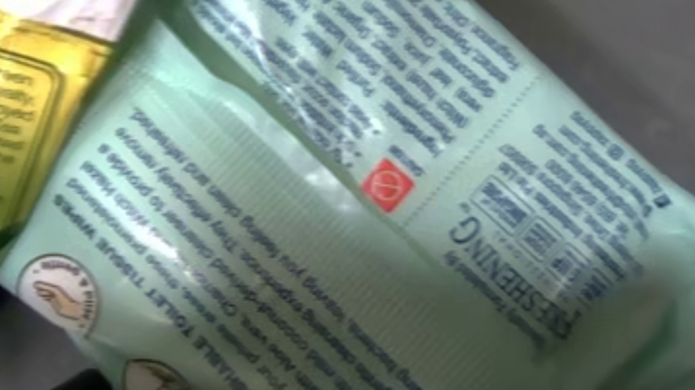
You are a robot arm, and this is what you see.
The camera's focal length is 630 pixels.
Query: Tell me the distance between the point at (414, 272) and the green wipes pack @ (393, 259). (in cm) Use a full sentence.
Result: The distance separating the point at (414, 272) and the green wipes pack @ (393, 259) is roughly 0.3 cm.
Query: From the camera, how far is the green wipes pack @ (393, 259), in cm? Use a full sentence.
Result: Seen from the camera, the green wipes pack @ (393, 259) lies at a depth of 8.1 cm.
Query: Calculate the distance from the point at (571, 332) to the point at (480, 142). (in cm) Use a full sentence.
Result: Measured point to point, the point at (571, 332) and the point at (480, 142) are 2.7 cm apart.
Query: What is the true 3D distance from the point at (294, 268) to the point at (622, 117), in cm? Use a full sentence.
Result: The real-world distance between the point at (294, 268) and the point at (622, 117) is approximately 5.6 cm.
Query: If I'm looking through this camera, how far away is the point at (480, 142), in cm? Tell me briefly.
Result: The camera depth at the point at (480, 142) is 8.0 cm.
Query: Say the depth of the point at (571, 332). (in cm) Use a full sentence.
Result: The distance from the camera to the point at (571, 332) is 7.9 cm.
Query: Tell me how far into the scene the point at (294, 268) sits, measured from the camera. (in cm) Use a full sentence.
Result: The distance from the camera to the point at (294, 268) is 8.1 cm.
